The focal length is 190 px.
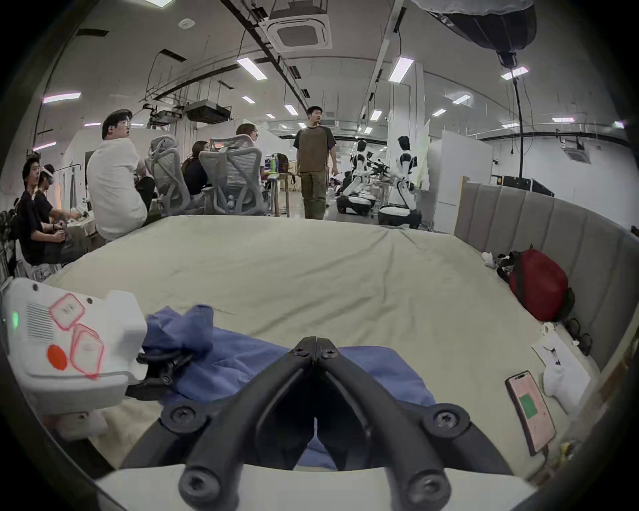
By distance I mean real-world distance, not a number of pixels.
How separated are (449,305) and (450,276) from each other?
0.177m

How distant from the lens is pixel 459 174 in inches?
90.28

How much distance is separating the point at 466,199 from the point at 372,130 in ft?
23.322

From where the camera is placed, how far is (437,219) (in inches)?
106.41

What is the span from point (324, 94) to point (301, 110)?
1134 mm

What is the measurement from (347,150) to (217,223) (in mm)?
7105

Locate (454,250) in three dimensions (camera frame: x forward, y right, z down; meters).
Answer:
(0.727, 0.615, -0.025)

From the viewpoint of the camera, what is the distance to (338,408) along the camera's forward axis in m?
0.062

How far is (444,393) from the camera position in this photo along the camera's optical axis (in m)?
0.180

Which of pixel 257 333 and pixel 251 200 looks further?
pixel 251 200

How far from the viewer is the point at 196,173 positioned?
144.9 centimetres

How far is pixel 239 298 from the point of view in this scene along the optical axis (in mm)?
365

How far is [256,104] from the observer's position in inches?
217.89

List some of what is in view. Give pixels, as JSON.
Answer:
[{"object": "white bag", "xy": [560, 376]}, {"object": "phone", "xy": [530, 414]}, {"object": "red backpack", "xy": [539, 290]}, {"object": "padded headboard", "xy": [553, 221]}]

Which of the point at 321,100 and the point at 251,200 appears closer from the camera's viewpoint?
the point at 251,200

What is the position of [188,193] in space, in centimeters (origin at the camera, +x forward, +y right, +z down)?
(135.6, -116.0, -55.1)

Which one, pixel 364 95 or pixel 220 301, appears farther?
pixel 364 95

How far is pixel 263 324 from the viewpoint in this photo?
0.999ft
